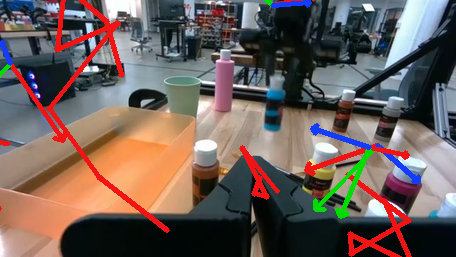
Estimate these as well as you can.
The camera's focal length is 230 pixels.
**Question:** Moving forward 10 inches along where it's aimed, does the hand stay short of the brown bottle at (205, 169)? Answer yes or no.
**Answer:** no

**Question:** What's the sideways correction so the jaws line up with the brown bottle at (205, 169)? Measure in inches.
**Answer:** left: 1.5 inches

